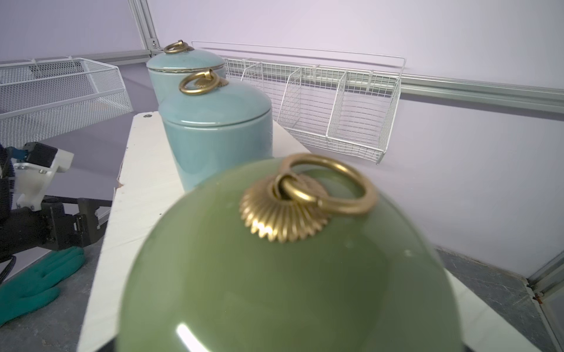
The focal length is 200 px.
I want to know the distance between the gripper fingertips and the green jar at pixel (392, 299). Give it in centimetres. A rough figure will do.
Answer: 5 cm
